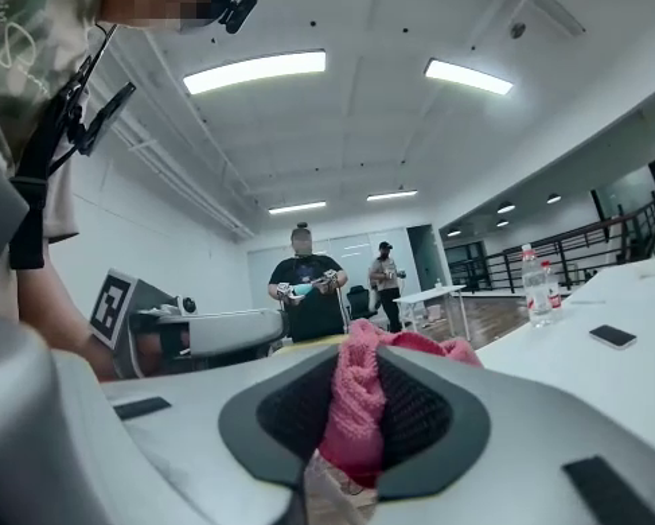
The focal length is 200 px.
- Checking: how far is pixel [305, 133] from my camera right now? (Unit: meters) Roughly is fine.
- 3.05 m.
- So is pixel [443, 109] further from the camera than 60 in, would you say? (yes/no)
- Yes.
